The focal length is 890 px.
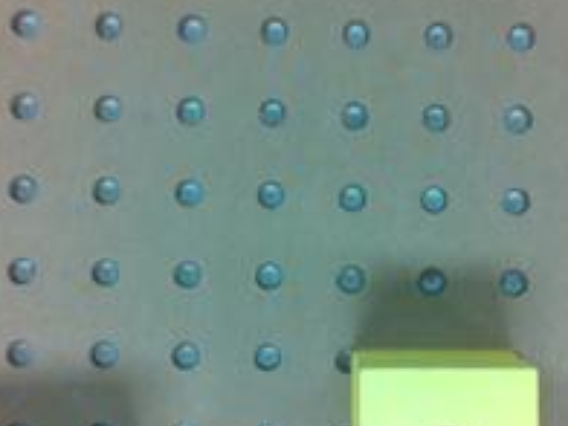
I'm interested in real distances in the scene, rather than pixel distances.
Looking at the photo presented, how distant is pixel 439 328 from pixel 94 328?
105 millimetres

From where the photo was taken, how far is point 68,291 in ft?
0.892

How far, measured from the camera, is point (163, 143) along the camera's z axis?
10.70 inches

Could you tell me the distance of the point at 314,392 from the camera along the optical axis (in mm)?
270

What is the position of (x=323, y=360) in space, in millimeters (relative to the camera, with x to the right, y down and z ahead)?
(12, 45, 270)

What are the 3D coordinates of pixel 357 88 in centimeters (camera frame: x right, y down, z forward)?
(2.2, -3.8, 27.1)

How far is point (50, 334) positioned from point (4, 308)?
0.053 feet

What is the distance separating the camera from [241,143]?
0.890 feet

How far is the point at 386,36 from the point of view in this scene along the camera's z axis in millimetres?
271

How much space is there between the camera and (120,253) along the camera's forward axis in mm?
272

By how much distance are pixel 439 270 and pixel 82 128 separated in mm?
117

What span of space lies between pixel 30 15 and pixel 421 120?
122 millimetres

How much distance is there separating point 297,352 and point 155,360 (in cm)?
4.3

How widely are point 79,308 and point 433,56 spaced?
0.433 ft

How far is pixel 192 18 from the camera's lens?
0.273 metres

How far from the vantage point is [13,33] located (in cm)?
27.3

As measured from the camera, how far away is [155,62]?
27.2 cm

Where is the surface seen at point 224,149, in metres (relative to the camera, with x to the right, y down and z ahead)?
(-0.018, -0.019, 0.271)
